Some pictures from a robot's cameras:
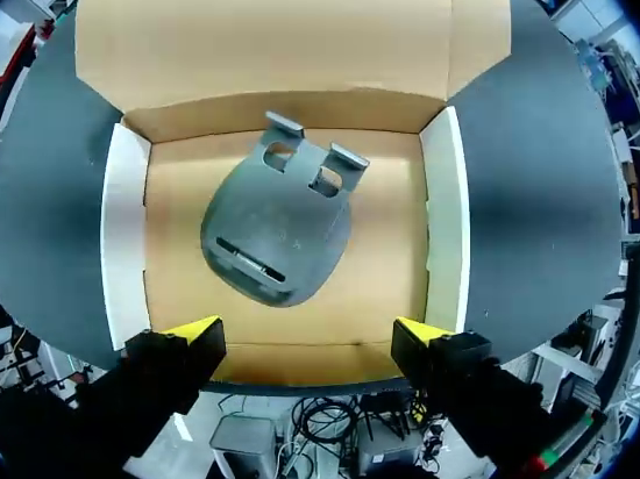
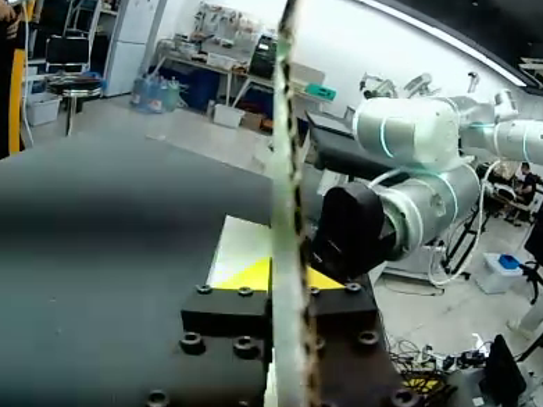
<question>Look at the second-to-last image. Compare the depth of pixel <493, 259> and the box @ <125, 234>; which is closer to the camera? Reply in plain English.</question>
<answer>It's the box @ <125, 234>.</answer>
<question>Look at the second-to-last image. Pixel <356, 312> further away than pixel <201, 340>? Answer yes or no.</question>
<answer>yes</answer>
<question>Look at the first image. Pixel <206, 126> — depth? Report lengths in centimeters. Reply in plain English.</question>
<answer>12.7cm or so.</answer>
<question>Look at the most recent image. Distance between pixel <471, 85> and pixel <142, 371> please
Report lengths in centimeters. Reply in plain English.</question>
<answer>Close to 217.3cm.</answer>
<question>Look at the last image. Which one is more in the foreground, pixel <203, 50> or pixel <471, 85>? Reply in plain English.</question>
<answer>The nearer one is pixel <471, 85>.</answer>
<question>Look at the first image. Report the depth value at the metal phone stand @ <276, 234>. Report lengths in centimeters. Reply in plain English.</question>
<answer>Somewhere near 12.2cm.</answer>
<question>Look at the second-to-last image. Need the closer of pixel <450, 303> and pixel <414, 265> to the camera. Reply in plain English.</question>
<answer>The nearer one is pixel <450, 303>.</answer>
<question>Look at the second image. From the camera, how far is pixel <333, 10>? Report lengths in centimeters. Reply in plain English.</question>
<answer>382.2cm.</answer>
